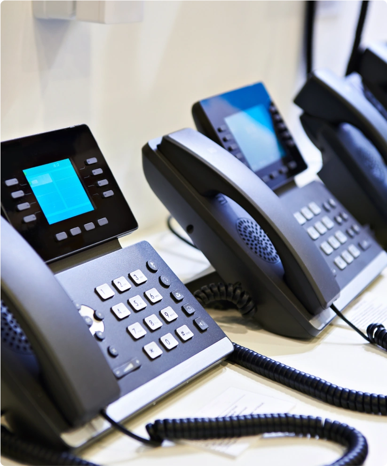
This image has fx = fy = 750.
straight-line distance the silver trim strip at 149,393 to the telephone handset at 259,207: 195 millimetres
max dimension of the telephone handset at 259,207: 202 millimetres
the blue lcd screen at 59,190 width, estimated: 52 millimetres
